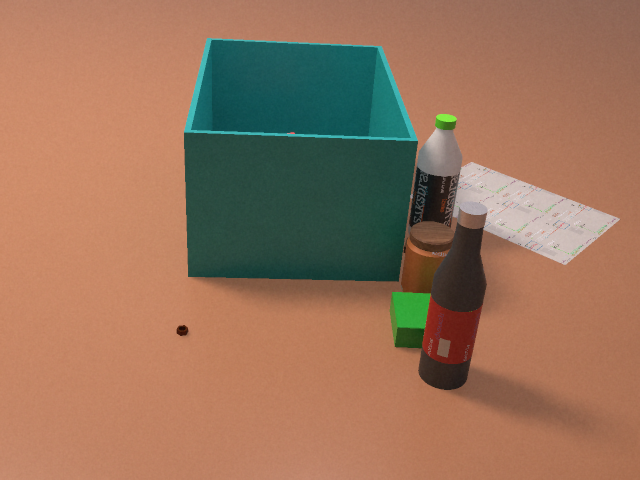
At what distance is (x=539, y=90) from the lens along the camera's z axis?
1.860m

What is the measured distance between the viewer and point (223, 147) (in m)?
0.997

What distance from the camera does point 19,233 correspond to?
1167 mm

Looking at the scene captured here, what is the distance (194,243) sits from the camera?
106.9cm

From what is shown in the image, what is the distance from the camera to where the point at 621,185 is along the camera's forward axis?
1439 mm

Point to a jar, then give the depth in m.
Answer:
(424, 255), 1.035 m

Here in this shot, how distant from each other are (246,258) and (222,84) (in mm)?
410

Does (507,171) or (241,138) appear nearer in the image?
(241,138)

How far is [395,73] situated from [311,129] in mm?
566

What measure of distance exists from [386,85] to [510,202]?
314 millimetres

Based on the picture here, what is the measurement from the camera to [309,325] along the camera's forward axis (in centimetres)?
101.9

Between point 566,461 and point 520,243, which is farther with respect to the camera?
point 520,243

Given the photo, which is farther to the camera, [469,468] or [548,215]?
[548,215]

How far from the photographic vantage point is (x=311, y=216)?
1.056 metres

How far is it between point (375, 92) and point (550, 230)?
1.238 ft

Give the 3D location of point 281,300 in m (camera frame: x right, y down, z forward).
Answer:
(-0.053, 0.083, 1.062)

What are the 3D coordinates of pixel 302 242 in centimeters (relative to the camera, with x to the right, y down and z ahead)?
(-2.4, 0.3, 107.7)

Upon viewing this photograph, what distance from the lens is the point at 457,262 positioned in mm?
852
